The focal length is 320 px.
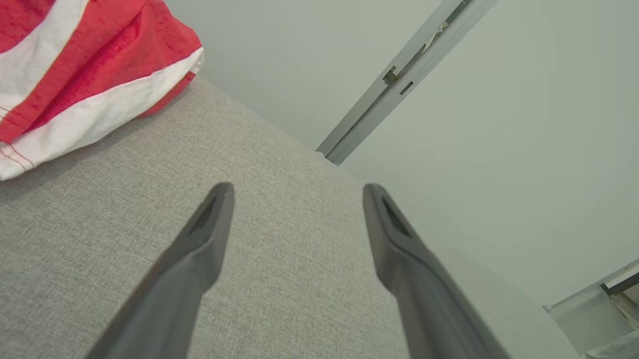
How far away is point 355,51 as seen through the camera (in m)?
0.667

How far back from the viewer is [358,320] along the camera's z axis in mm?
274

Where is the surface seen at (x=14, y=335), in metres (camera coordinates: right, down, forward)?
(-0.141, 0.073, 0.130)

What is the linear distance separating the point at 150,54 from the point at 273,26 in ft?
1.462

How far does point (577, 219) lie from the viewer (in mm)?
926

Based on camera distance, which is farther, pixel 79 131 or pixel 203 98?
pixel 203 98

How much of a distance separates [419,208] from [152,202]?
30.88 inches

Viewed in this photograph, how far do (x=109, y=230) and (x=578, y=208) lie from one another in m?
1.092

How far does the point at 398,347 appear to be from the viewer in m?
0.283

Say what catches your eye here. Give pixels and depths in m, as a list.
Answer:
- garment (32,48): 0.170 m

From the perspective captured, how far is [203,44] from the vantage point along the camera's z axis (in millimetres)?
644

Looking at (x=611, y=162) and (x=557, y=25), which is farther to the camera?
(x=611, y=162)

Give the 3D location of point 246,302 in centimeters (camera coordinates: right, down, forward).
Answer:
(-5.0, 8.5, 21.8)

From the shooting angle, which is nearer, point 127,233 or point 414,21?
point 127,233

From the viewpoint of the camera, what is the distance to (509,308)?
1.719 ft

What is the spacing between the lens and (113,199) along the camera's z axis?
7.99 inches

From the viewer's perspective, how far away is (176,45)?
27.9 cm

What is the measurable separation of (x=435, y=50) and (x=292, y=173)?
0.479m
